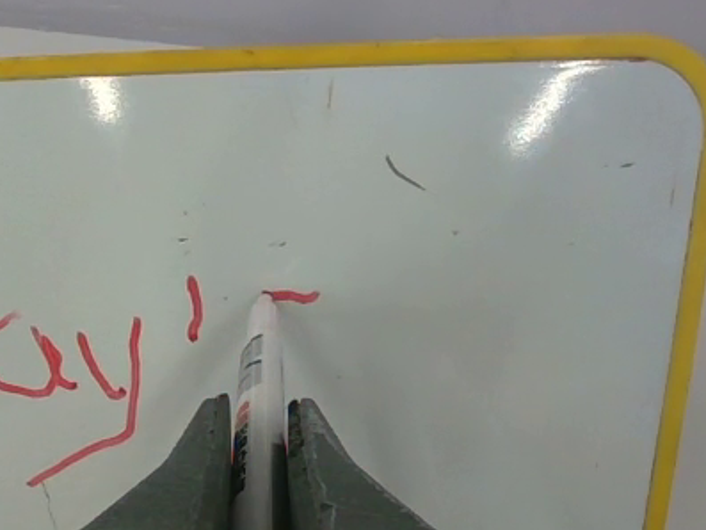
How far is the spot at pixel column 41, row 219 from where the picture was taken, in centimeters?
approx. 20.7 centimeters

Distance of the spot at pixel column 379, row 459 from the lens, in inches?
approx. 8.8 inches

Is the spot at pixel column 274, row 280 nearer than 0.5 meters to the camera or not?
yes

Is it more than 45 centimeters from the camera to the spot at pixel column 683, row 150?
no

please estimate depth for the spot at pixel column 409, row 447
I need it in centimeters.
approx. 22.3 centimeters

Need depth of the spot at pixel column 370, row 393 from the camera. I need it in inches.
approx. 8.6 inches

